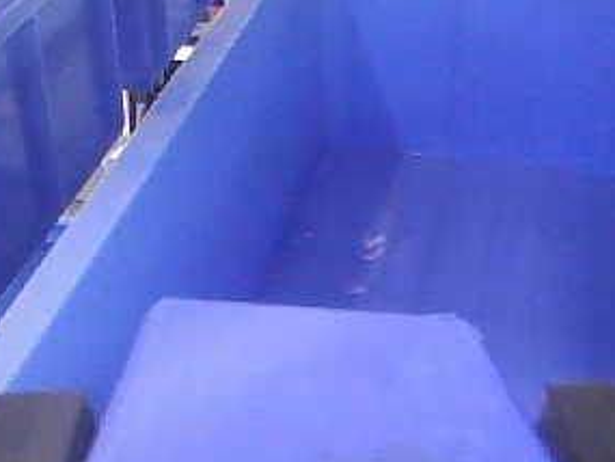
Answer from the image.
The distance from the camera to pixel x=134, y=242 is 43 centimetres.
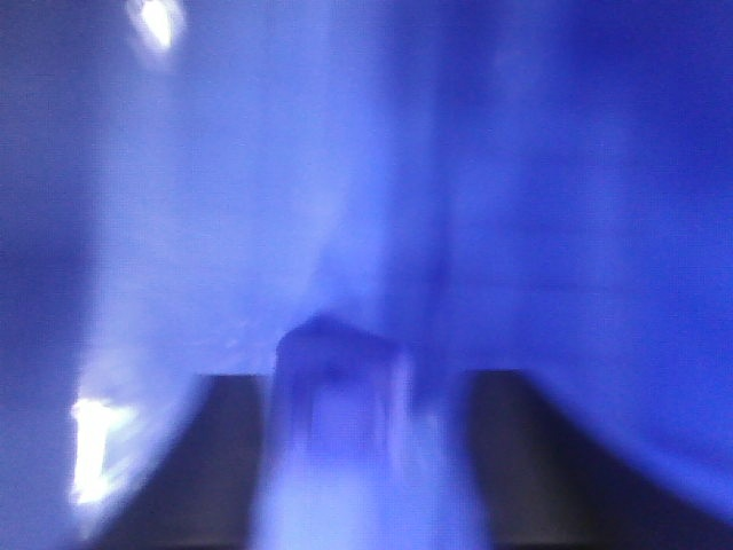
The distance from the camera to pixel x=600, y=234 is 22 centimetres.
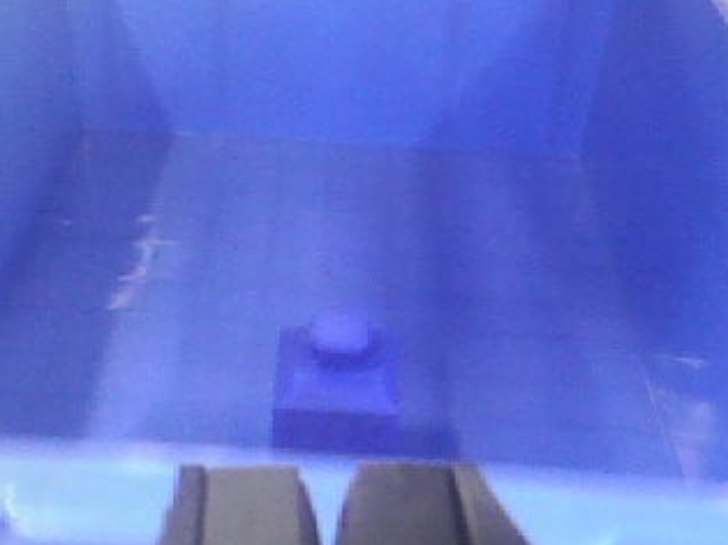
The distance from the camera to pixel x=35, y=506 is 23 centimetres.
